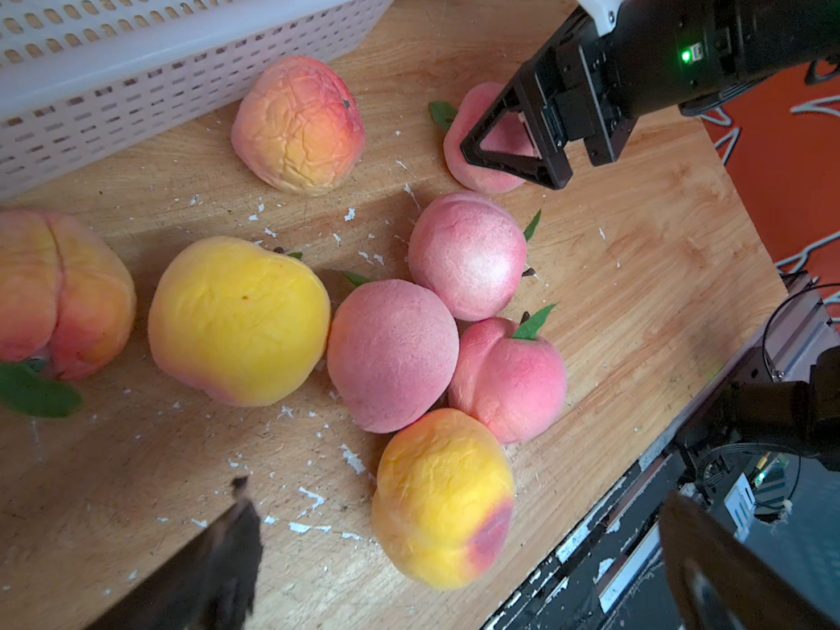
fingertips—the green leaf at column 28, row 394 distance? Reply in plain English. Answer: 180 mm.
Current distance from fingertips to the white basket at column 70, row 62? Reply in plain English. Answer: Approximately 181 mm.
left/right distance from the fingertips to the orange peach at column 298, row 128
Reply in plain English. Answer: For the orange peach at column 298, row 128: 78 mm to the left.
